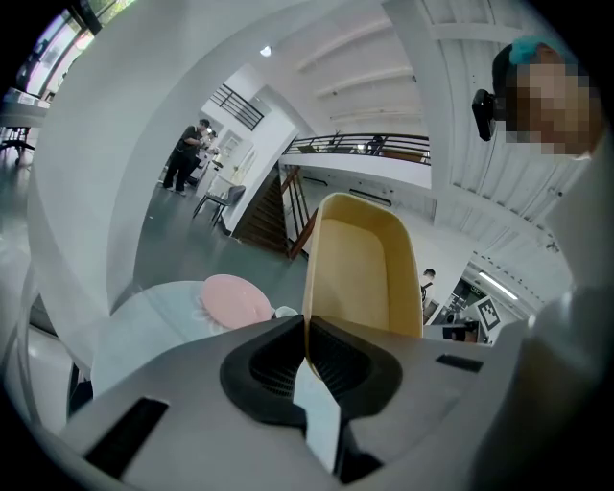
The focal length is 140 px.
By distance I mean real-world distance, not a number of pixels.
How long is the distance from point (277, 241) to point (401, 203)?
307.8 centimetres

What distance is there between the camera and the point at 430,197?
189.3cm

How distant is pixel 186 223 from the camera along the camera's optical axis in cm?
166.6

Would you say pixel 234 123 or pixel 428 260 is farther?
pixel 234 123

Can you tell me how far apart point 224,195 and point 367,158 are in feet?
9.656

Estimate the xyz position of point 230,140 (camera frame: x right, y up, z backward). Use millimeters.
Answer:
(-2476, 3487, -3888)

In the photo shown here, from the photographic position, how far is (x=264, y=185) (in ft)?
6.964

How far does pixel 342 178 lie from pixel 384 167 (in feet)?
5.780

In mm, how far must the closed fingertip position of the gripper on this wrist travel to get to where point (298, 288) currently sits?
2030

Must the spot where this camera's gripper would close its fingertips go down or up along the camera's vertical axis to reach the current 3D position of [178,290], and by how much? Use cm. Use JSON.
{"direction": "down", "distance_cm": 8.3}

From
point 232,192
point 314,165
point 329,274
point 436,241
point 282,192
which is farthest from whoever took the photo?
point 282,192

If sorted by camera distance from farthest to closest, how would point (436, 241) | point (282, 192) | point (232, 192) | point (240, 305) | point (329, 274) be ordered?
point (282, 192) → point (436, 241) → point (232, 192) → point (240, 305) → point (329, 274)

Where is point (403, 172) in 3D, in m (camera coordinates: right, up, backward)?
(1.696, 1.274, -2.086)

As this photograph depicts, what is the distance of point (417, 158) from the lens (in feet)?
6.956

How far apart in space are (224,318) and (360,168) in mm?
3253

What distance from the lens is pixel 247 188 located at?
212.6 centimetres

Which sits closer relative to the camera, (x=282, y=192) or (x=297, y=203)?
(x=297, y=203)

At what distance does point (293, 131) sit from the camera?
1.940 metres

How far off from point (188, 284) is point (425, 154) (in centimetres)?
362.6

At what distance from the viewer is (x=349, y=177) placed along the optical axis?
12.610ft

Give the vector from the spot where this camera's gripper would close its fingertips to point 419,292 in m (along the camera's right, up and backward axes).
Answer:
(0.112, 0.003, -0.016)

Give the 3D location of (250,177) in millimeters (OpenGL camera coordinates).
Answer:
(-915, 1135, -2227)

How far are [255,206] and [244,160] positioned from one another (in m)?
1.705

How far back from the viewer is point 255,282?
1562 millimetres

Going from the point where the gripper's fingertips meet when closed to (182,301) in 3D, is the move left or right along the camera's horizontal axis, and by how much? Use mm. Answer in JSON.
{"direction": "left", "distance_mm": 359}

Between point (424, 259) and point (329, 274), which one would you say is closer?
point (329, 274)

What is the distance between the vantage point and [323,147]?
4.069 m
